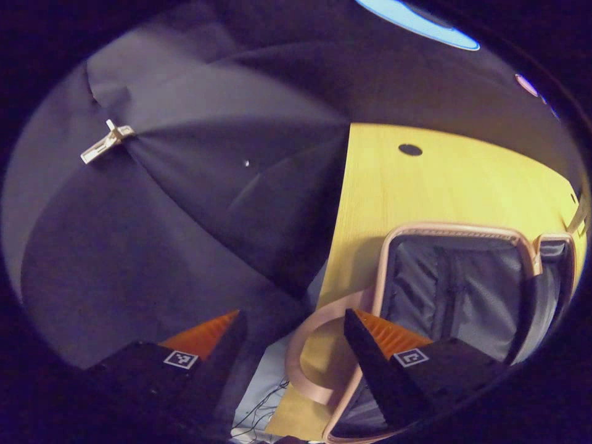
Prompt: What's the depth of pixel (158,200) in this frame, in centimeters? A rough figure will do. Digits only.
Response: 26

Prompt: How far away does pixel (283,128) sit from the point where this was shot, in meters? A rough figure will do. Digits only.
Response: 0.39

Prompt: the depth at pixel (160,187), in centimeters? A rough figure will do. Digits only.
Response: 27

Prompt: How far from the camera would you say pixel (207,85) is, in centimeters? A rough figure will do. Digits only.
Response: 25

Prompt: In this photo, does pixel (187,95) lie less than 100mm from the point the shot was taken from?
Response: no

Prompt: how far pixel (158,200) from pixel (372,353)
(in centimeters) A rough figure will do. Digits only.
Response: 34

